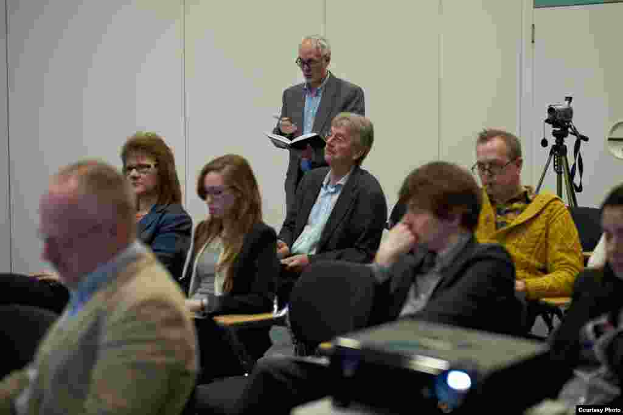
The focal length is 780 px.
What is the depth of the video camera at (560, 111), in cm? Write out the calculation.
Opposite edges: (565, 96), (565, 126)
Actual size ≈ 18.6 cm
Size in pixels = 126 − 96 = 30 px
Distance from the camera = focal length × actual size ÷ size in pixels = 780 × 18.6 ÷ 30 = 483.6 cm
